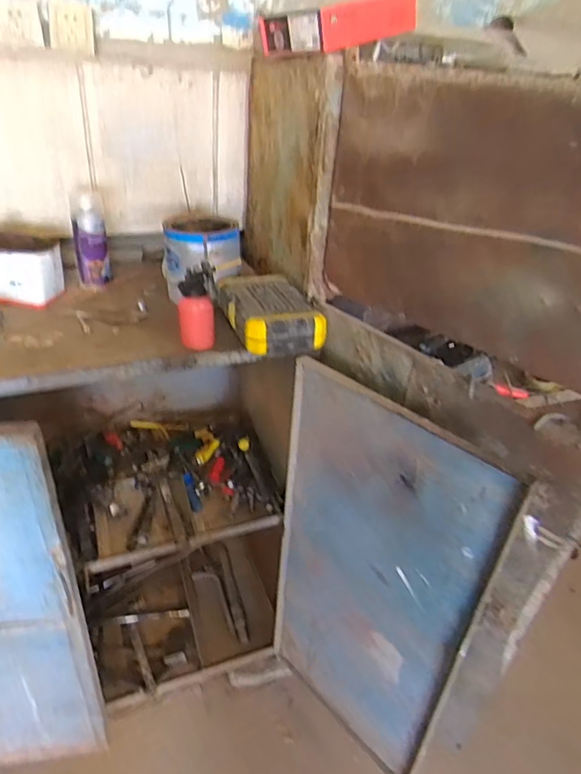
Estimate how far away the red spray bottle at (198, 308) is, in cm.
88.6
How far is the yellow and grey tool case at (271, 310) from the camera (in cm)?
97.4
